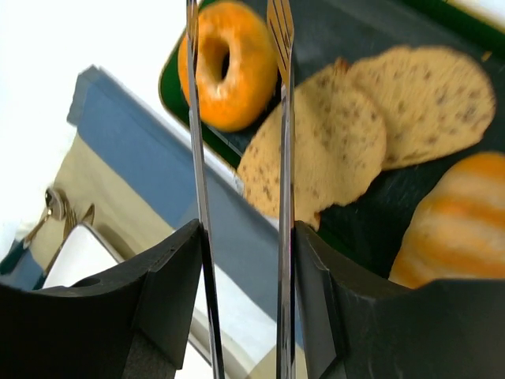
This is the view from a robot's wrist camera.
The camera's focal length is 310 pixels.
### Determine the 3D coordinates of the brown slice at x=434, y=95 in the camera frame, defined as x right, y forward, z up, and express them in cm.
(10.9, 19.1, 5.7)

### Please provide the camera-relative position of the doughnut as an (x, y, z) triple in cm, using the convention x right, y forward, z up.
(-2.0, 23.6, 6.9)

